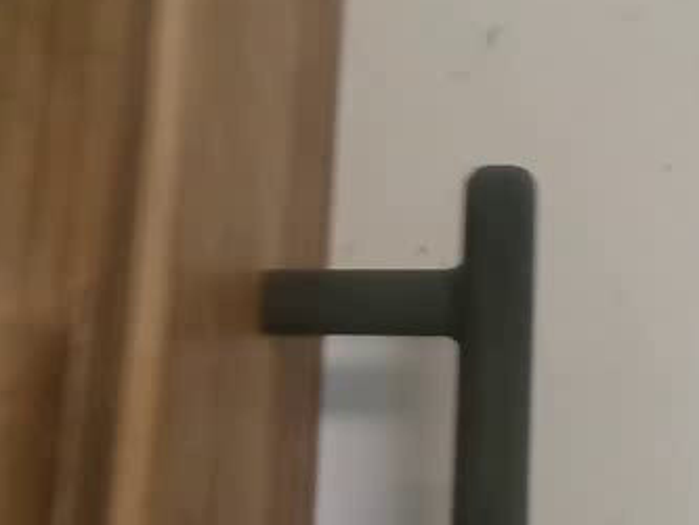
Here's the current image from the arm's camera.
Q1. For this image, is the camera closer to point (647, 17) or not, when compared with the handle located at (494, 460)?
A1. no

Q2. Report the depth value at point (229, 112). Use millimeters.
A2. 248

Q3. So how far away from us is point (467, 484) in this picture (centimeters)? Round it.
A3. 25

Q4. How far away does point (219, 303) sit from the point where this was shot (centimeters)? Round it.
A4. 24

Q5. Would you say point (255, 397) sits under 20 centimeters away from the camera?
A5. no

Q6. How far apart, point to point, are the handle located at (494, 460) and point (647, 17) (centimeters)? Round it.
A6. 14

